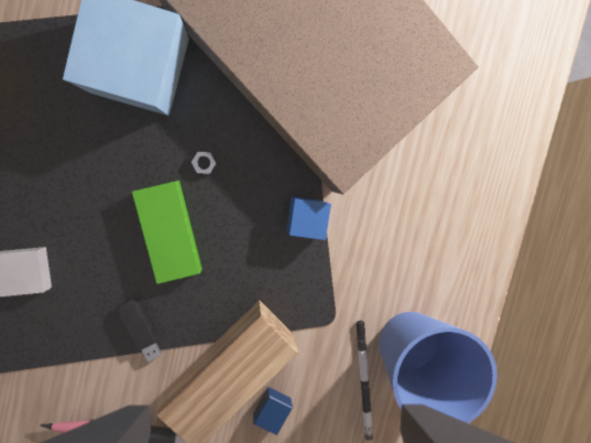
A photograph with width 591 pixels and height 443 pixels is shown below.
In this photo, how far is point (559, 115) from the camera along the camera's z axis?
792 millimetres

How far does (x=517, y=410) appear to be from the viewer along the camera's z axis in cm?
72.7

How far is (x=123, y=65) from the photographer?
31.5cm

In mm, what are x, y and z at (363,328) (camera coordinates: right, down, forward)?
(56, 88, 408)

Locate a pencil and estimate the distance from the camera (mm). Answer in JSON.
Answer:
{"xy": [364, 382], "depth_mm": 413}

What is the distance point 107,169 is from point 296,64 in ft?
0.541

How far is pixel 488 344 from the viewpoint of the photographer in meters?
0.429

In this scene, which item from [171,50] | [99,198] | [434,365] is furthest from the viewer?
[434,365]

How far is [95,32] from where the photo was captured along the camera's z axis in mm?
311

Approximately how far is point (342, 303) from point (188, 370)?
13.6 cm

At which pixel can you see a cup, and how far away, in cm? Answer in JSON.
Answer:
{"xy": [437, 365], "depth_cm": 41.0}

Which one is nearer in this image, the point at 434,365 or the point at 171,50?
the point at 171,50

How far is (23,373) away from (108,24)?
276 millimetres

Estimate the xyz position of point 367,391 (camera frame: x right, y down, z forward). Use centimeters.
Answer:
(5.9, 14.2, 41.5)

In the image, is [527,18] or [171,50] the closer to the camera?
[171,50]

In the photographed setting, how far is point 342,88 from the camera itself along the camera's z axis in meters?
0.347

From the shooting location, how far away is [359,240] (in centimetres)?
40.7

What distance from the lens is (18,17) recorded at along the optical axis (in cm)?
36.1

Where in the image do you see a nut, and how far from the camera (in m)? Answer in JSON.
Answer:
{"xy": [196, 162], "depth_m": 0.377}

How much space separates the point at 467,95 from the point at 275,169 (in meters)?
0.166

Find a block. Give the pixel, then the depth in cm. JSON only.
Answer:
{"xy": [167, 231], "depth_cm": 37.0}
